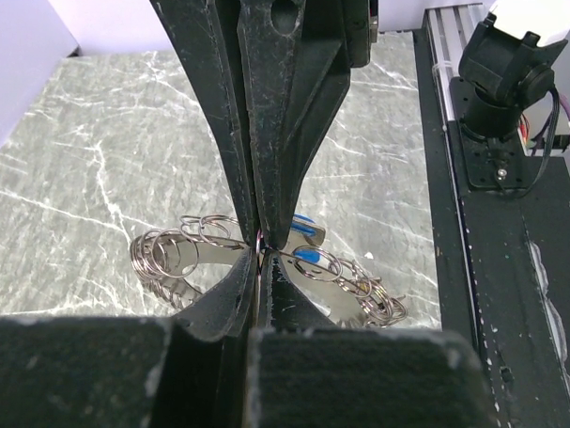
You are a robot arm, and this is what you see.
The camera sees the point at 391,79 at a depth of 57.7 centimetres.
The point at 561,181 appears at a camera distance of 43.6 centimetres.
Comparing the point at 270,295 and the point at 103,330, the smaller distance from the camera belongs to the point at 103,330.
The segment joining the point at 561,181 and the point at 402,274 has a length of 22.4 centimetres.
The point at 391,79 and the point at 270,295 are 56.1 centimetres apart.
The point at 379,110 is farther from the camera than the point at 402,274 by 13.6 centimetres.
